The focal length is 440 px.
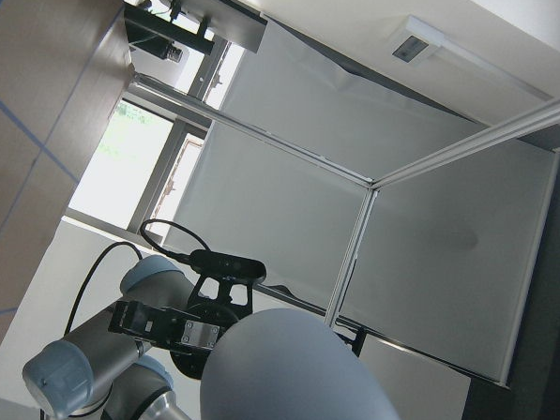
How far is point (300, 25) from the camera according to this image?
2.872 m

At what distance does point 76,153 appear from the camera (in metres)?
1.161

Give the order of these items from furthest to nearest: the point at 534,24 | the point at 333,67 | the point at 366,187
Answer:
the point at 333,67 > the point at 534,24 > the point at 366,187

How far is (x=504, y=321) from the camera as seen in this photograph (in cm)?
295.1

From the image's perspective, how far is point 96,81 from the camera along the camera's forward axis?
1.086 m

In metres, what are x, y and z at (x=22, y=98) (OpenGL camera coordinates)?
(-0.458, 0.198, -0.771)

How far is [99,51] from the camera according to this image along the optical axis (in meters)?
1.022

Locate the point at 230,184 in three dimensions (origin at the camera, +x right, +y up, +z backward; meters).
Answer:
(-0.305, 0.159, -2.673)

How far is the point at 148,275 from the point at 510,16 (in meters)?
2.451

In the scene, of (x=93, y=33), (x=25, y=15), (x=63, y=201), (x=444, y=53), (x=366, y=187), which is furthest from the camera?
(x=444, y=53)

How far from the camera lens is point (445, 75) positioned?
9.368 ft

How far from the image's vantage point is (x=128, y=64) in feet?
4.165

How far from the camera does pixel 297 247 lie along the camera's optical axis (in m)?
2.715

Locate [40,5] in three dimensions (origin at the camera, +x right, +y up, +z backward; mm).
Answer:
(-386, 331, -697)

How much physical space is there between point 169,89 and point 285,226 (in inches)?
57.50

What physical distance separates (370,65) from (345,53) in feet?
0.636

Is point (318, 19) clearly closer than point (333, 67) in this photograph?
Yes

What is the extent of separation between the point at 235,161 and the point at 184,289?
85.10 inches

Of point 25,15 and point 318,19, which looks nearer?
point 25,15

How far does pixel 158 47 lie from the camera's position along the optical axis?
128.6cm

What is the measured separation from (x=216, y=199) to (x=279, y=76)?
942mm

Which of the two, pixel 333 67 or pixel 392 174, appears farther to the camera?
pixel 333 67

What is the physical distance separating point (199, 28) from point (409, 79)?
224.1cm
